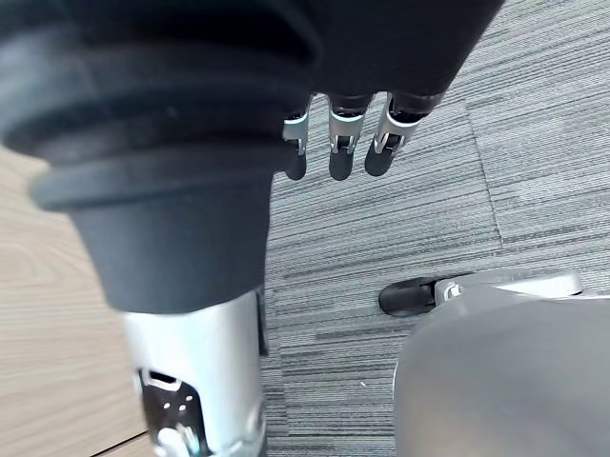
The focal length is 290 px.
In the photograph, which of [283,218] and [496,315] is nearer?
[496,315]

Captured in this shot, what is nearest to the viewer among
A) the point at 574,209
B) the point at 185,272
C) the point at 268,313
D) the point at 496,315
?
the point at 185,272

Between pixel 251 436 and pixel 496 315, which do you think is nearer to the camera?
pixel 251 436

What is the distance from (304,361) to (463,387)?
0.532m

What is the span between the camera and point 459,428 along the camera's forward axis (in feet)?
0.431

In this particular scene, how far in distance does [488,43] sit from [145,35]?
2.585 ft

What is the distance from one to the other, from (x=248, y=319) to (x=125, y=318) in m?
0.026

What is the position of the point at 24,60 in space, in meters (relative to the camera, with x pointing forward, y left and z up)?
(0.039, 0.039, 0.026)

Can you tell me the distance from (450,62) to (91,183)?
8.5cm

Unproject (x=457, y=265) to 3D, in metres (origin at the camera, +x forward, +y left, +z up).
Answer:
(0.549, -0.308, -0.047)

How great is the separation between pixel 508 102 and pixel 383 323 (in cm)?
50.3

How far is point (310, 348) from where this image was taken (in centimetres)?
63.4

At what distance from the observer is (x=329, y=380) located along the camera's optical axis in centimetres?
60.6

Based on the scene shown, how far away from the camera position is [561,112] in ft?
1.702

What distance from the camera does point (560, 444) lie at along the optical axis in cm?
10.3

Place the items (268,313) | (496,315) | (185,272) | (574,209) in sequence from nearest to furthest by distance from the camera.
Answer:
(185,272)
(496,315)
(574,209)
(268,313)

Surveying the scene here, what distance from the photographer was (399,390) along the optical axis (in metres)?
0.183

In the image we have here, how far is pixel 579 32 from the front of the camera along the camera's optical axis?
523 mm

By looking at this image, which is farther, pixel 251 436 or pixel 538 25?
pixel 538 25

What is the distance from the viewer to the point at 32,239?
1.165 feet

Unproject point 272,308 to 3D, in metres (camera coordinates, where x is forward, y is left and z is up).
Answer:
(0.686, 0.061, -0.164)

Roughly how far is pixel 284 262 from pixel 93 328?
1.297 feet

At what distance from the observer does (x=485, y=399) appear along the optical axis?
0.133 meters
